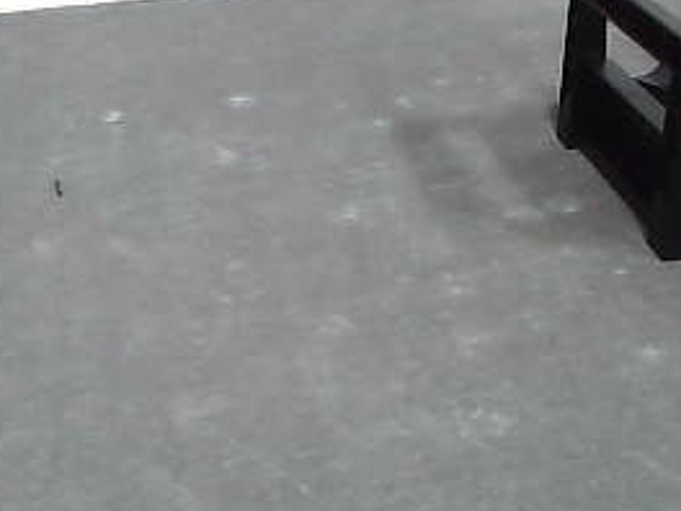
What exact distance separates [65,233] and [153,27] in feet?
0.884

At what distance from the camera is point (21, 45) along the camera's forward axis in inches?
27.45

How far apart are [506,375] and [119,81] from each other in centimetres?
33.6

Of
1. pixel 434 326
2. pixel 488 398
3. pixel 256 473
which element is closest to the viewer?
pixel 256 473

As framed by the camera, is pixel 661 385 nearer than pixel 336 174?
Yes

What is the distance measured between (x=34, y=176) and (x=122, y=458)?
8.68 inches

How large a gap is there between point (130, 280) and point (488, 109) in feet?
0.719

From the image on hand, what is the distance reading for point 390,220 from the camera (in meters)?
0.481

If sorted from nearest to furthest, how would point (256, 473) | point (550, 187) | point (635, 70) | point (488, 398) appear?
1. point (256, 473)
2. point (488, 398)
3. point (550, 187)
4. point (635, 70)

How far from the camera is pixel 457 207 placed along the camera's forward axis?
1.612 feet

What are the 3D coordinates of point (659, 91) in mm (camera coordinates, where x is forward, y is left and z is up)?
(509, -132, 67)

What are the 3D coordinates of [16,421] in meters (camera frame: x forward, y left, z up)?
(0.364, 0.103, -0.053)

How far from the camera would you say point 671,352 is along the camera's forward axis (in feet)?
1.284

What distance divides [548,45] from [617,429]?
0.344 m

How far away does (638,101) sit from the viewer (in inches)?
18.87

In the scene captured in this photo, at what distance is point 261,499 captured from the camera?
329 mm

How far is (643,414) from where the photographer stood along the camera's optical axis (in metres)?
0.363

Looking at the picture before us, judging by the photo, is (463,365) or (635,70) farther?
(635,70)

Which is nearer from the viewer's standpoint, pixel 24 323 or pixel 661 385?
pixel 661 385

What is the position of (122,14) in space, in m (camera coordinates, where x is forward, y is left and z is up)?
(0.741, 0.137, 0.151)

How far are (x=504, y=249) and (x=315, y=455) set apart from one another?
0.145 meters

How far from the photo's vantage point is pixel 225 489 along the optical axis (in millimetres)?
334

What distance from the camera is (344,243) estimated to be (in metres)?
0.467
